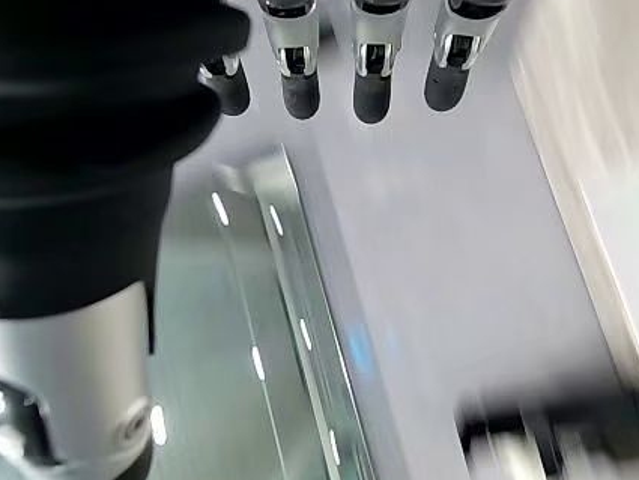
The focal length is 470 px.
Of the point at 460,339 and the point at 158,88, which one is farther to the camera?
the point at 460,339

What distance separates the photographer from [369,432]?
0.639 m

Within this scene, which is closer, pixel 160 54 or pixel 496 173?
pixel 160 54

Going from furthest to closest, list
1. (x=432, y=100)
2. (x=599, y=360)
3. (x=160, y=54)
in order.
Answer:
(x=599, y=360) > (x=432, y=100) > (x=160, y=54)

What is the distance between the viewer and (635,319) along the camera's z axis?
0.441 m

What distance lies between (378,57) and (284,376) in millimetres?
569

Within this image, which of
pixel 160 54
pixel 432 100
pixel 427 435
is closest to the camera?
pixel 160 54

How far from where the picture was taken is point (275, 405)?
67.8 cm

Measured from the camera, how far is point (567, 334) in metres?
0.557

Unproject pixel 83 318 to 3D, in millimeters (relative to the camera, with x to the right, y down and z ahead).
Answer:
(-35, 12, 72)

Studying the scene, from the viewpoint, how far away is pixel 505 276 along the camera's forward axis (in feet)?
1.888

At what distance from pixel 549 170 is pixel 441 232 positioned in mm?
143

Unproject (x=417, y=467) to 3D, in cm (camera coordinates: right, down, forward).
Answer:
(12.7, 29.3, 62.1)

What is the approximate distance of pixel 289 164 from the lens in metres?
0.653

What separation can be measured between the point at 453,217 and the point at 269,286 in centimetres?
26.8

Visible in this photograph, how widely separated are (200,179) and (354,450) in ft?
1.420

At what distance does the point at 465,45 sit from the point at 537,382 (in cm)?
52.0

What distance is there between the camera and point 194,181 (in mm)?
695

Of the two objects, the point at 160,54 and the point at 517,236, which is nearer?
the point at 160,54

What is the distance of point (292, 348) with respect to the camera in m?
0.666

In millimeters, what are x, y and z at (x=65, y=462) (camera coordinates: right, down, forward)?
(-55, 48, 106)

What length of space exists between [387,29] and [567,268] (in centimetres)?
49.0

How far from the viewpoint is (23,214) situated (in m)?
0.062
